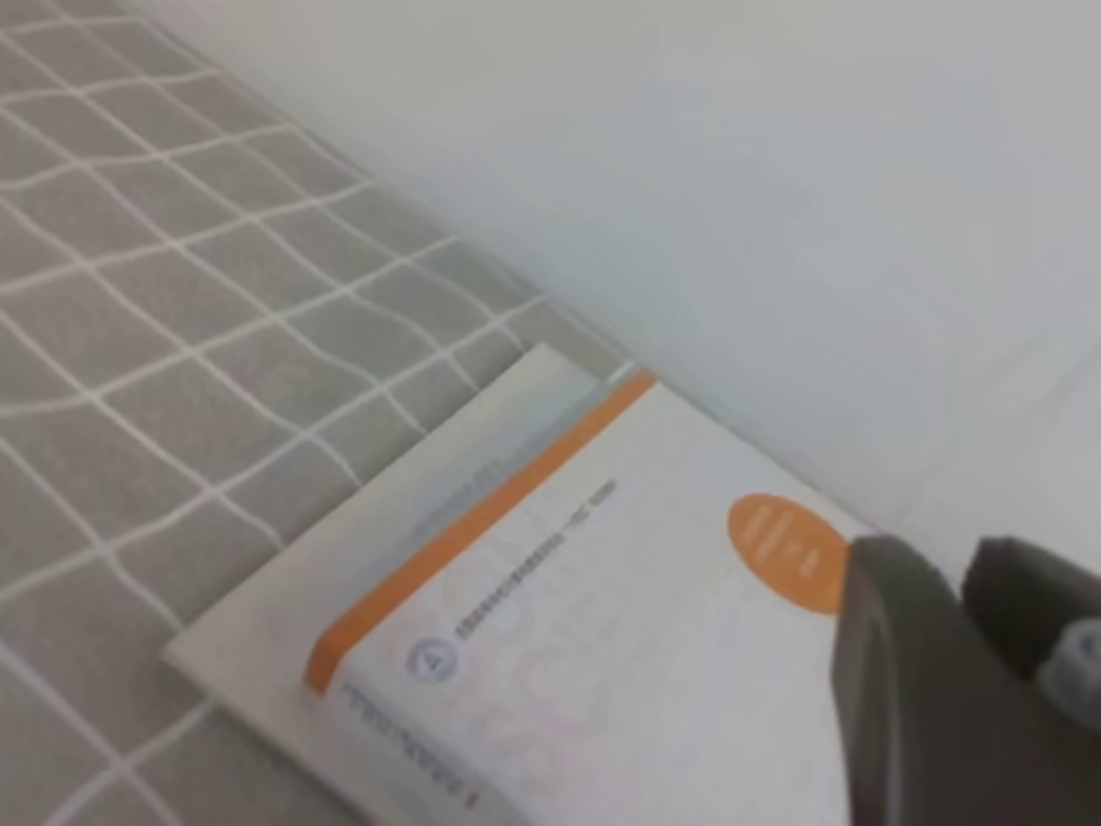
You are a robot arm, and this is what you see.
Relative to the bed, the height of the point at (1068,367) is three inches.
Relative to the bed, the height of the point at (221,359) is zero inches.
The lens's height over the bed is eight inches.
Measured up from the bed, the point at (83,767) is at zero inches.
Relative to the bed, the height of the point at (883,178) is four inches.
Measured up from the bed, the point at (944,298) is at three inches.
